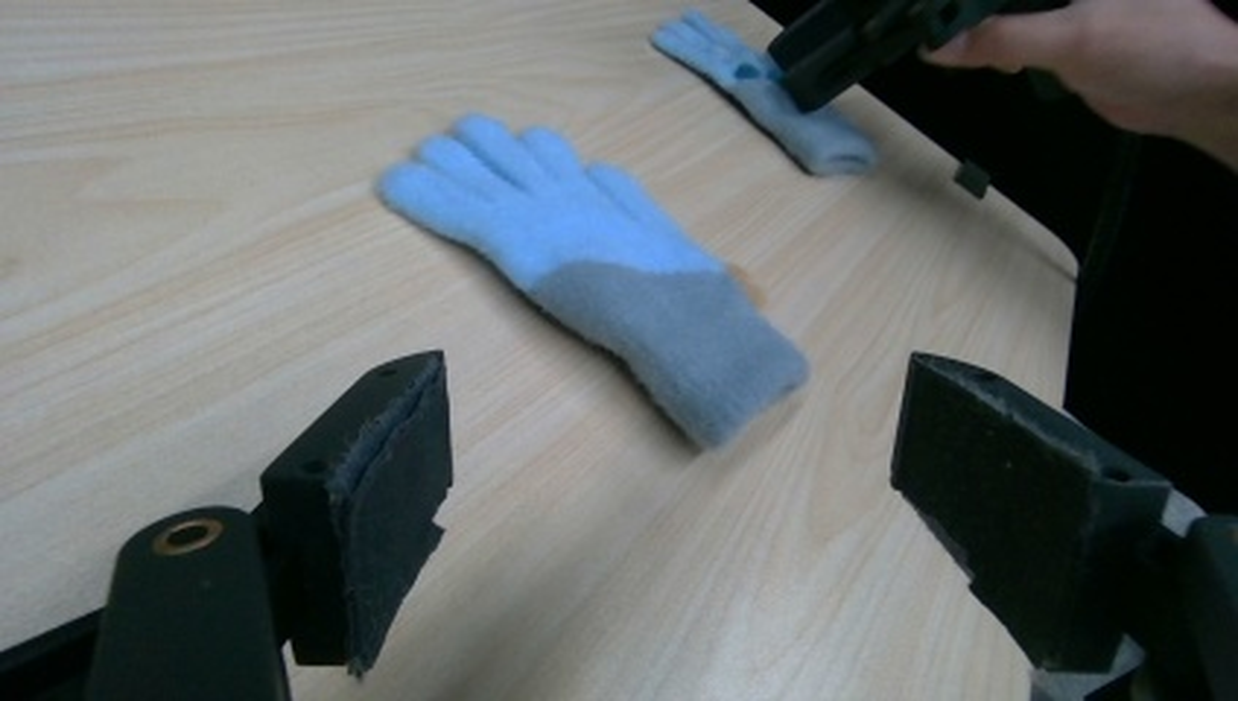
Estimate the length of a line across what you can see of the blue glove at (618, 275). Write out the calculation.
Real span ≈ 13.1 cm
Opposite edges: (436, 135), (779, 399)
Span in the image = √((779 − 436)² + (399 − 135)²) = 433 px
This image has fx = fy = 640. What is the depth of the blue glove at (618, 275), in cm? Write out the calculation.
Depth = focal length × real span ÷ span in the image = 640 × 13.1 ÷ 433 = 19.4 cm
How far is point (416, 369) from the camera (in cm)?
8.8
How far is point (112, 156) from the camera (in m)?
0.15
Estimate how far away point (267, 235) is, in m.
0.16
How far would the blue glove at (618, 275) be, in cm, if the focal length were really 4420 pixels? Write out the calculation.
Depth = focal length × real span ÷ span in the image = 4420 × 13.1 ÷ 433 = 133.7 cm
